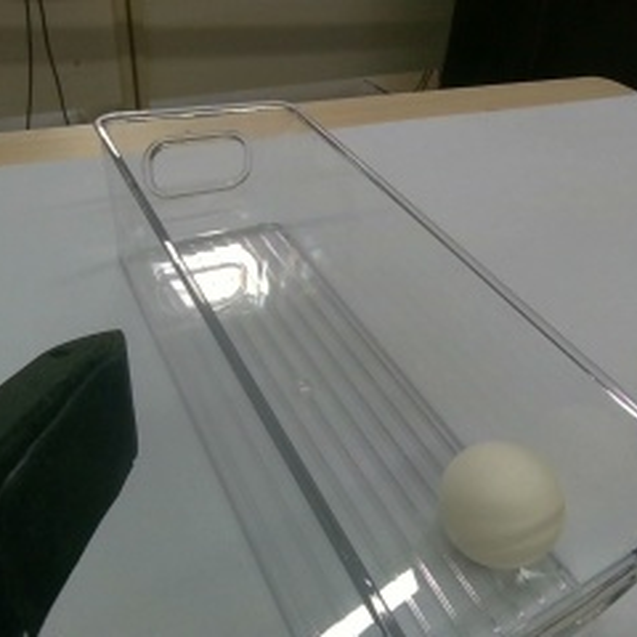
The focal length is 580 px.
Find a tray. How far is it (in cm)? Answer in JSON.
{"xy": [356, 351], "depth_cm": 27.0}
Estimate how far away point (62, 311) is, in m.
0.27
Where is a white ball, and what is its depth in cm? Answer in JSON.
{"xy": [502, 495], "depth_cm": 17.5}
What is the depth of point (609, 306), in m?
0.33
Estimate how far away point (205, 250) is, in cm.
31.4
